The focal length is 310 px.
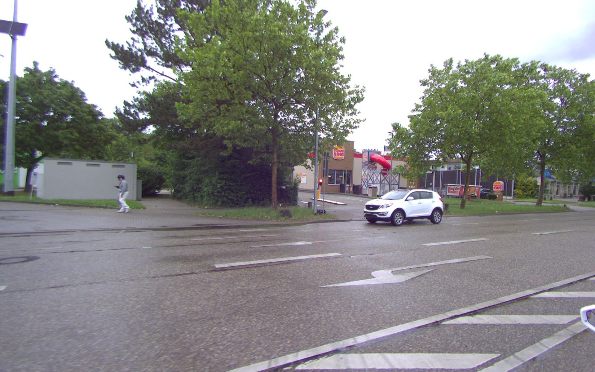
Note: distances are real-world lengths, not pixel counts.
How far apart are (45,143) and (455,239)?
31.0 m

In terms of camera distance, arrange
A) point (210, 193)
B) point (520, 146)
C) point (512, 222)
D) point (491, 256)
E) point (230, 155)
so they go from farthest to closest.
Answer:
point (520, 146)
point (230, 155)
point (210, 193)
point (512, 222)
point (491, 256)

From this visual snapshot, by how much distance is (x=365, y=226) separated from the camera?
467 inches

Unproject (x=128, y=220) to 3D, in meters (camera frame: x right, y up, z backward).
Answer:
(-6.77, -1.24, -12.09)

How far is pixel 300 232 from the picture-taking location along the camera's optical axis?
33.0ft

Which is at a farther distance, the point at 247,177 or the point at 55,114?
the point at 55,114

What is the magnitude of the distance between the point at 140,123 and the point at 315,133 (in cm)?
1246

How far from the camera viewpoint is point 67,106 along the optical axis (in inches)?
961

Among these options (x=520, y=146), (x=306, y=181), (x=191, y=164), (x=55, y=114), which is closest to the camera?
(x=191, y=164)

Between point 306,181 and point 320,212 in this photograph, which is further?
point 306,181

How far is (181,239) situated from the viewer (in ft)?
28.0

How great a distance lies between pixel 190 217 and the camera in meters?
13.5

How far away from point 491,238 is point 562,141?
25157mm

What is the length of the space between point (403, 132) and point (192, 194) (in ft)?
55.6

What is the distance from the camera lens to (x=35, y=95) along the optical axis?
22.3 m

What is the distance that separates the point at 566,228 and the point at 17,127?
33.9 metres

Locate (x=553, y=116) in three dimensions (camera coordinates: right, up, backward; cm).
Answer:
(2291, 624, -2759)

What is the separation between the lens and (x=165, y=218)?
1325 centimetres

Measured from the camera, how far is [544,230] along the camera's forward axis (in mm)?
11405

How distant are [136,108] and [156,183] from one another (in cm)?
755

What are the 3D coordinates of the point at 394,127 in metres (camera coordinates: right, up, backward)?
(7.64, 4.67, -24.52)

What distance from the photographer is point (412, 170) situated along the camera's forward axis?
85.3 ft

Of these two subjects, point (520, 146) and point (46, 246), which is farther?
point (520, 146)
